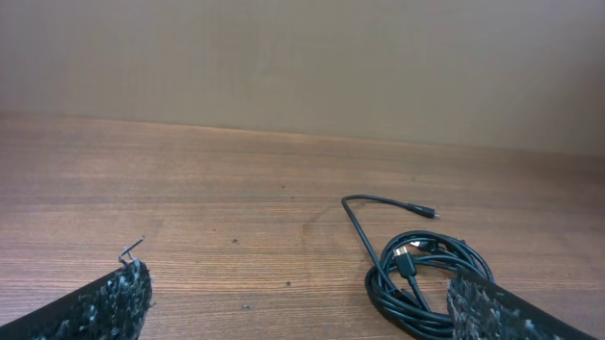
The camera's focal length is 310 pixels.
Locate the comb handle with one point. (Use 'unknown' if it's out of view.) unknown
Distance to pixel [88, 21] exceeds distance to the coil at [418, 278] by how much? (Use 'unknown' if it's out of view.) Relative to the coil at [418, 278], pixel [88, 21] is further back by 16 cm.
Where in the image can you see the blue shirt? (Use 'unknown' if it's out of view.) unknown
